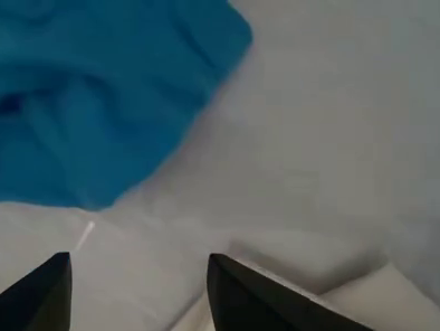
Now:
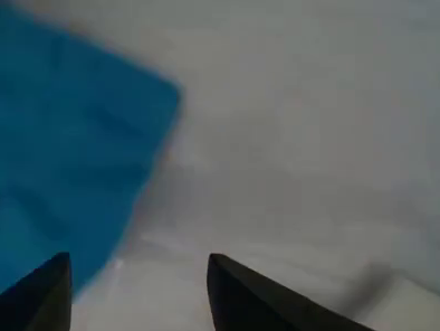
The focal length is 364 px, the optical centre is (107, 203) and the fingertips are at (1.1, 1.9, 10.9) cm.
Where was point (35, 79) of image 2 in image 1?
out of view
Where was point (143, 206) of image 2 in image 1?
[179, 154]
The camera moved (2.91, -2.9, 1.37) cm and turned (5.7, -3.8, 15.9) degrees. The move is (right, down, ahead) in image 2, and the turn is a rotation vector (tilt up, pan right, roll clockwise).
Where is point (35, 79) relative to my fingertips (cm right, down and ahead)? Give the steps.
In image 1: out of view, so can't triangulate
Depth ≈ 19.6 cm
Right of the camera = (x - centre x) * depth / focal length = (35 - 107) * 19.6 / 364 = -3.9 cm
Down from the camera = (y - centre y) * depth / focal length = (79 - 203) * 19.6 / 364 = -6.7 cm
From the fingertips = (right, down, depth) - fingertips = (-3.9, -6.7, 19.6) - (1.1, 1.9, 10.9) = (-5.0, -8.6, 8.7) cm
Between the fingers? no
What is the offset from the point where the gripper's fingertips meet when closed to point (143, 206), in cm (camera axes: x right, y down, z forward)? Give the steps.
In image 1: (179, 154)
Lens distortion: small
Without the rotation = (179, 154) rotated by (-5.7, 3.8, -15.9) degrees = (192, 168)
Disparity in x = 192 - 143 = 49 px
Pixels from centre = 192 - 107 = 85 px
Depth = (focal length * move right - pixels from centre * move ahead) / disparity = (364 * 2.91 - 85 * 1.37) / 49 = (1059.24 - 116.45) / 49 = 942.79 / 49 = 19.2 cm
Right of the camera = (x - centre x) * depth / focal length = (143 - 107) * 19.2 / 364 = 1.9 cm
Down from the camera = (y - centre y) * depth / focal length = (206 - 203) * 19.2 / 364 = 0.2 cm
From the fingertips = (right, down, depth) - fingertips = (1.9, 0.2, 19.2) - (1.1, 1.9, 10.9) = (0.8, -1.7, 8.3) cm
Between the fingers? no
